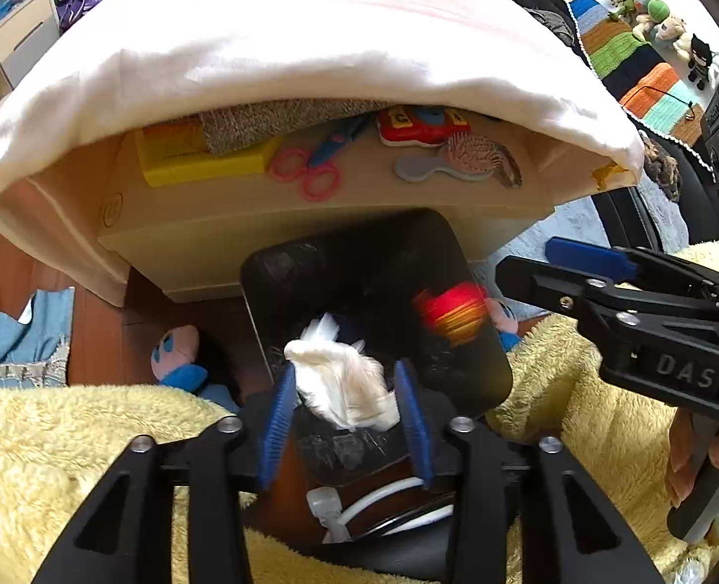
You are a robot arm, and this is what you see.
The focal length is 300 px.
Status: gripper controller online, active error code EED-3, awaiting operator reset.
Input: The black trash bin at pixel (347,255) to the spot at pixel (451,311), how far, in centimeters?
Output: approximately 10.0 centimeters
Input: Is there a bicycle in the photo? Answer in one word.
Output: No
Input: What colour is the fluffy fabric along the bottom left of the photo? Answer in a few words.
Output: Pale yellow
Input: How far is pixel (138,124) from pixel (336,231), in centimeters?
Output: approximately 17.9 centimeters
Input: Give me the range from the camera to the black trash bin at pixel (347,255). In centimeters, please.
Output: approximately 24.9 centimeters
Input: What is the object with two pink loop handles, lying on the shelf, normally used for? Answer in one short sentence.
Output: It is normally used for cutting things such as paper.
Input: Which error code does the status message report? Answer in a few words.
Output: EED-3
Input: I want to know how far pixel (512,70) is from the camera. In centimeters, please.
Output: approximately 12.4 centimeters
